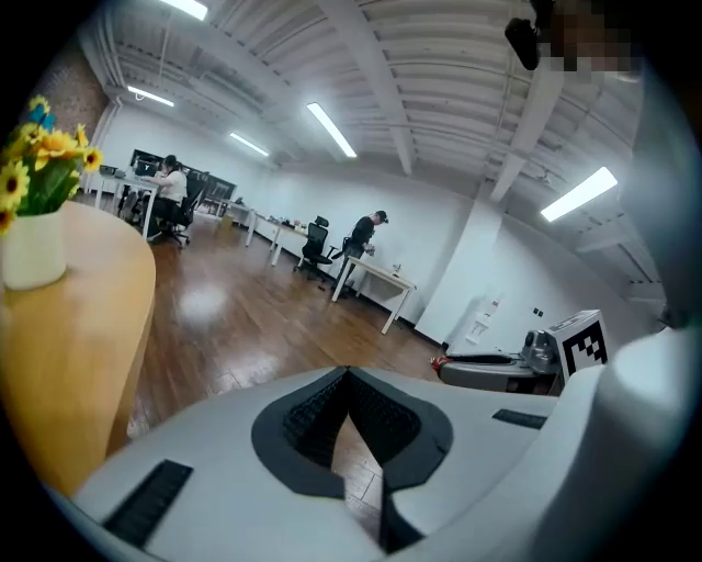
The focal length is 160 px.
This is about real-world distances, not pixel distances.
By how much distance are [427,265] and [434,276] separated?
24.3 cm

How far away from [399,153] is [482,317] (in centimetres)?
301.7

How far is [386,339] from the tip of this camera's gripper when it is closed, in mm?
2101

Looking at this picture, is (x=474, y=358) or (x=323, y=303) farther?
(x=323, y=303)

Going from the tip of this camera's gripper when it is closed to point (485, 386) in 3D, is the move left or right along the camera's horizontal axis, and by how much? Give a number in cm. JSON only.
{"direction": "right", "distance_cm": 13.0}

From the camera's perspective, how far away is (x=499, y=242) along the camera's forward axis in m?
2.345

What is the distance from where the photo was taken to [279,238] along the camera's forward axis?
4547 mm

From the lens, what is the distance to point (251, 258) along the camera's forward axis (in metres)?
2.720

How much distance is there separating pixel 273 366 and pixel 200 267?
1.592m

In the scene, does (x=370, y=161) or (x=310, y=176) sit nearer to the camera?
(x=370, y=161)

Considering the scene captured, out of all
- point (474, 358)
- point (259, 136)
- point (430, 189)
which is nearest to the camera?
point (474, 358)

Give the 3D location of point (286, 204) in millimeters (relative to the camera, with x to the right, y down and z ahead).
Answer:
(-1911, -2249, 4482)

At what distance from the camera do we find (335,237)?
374.9 centimetres

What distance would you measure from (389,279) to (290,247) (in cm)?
330.9

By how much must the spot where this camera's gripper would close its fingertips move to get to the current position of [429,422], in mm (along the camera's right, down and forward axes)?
(27, 11, -51)

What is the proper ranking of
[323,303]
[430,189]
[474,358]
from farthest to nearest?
1. [430,189]
2. [323,303]
3. [474,358]

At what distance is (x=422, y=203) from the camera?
2892 millimetres

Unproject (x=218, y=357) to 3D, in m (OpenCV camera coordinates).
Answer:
(-0.769, 0.442, 0.765)

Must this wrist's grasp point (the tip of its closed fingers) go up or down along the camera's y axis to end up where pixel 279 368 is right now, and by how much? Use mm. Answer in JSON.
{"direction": "down", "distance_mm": 494}

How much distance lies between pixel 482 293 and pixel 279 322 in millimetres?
3023

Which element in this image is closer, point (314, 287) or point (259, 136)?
point (314, 287)

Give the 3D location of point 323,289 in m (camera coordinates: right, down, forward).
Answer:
(-0.508, 0.144, 2.908)

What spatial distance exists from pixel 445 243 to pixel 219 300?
3334 mm

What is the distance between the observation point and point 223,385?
0.630m

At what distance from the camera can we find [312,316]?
178.9 centimetres

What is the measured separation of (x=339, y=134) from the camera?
203.9 cm

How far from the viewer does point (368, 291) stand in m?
3.417
